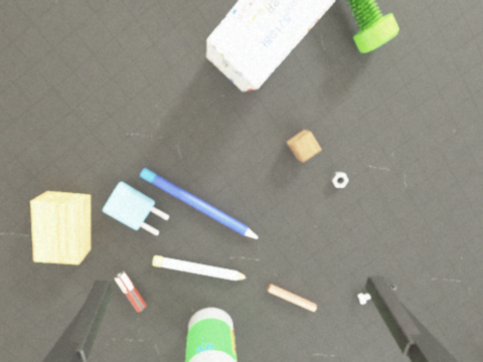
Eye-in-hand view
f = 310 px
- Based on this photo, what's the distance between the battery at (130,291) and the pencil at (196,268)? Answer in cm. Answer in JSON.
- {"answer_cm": 7.2}
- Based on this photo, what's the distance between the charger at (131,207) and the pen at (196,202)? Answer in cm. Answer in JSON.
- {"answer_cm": 6.0}
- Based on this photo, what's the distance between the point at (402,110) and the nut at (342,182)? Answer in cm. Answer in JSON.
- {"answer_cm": 8.6}
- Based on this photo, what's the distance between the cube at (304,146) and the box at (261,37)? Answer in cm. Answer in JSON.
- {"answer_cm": 11.2}
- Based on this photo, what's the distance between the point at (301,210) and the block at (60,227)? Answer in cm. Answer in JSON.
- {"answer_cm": 22.5}
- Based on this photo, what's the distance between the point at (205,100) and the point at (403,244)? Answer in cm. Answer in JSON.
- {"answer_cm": 25.6}
